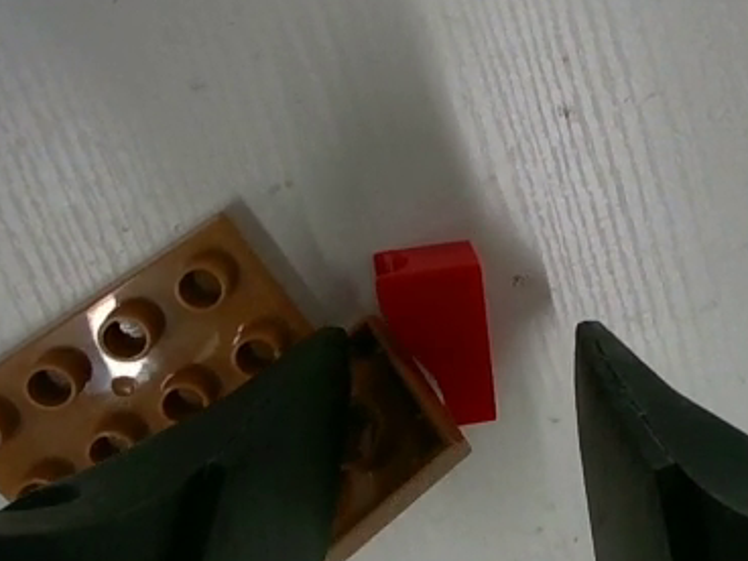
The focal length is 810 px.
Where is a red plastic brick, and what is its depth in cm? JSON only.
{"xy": [429, 285], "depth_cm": 14.4}
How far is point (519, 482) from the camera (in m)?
0.175
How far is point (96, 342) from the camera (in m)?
0.139
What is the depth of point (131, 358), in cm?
13.9
